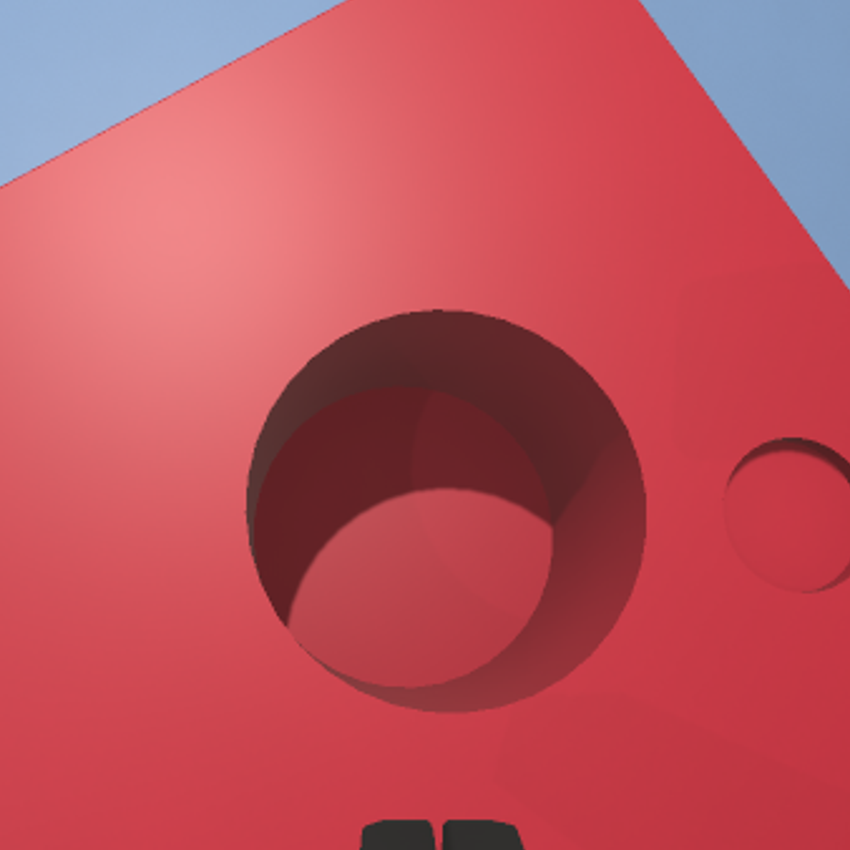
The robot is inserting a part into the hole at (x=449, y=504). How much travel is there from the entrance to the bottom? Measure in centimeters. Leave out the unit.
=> 4.5
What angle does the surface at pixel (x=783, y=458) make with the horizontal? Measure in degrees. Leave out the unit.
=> 0
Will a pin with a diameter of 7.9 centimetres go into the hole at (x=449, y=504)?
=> no
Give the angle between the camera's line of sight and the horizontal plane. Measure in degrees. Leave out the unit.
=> 75
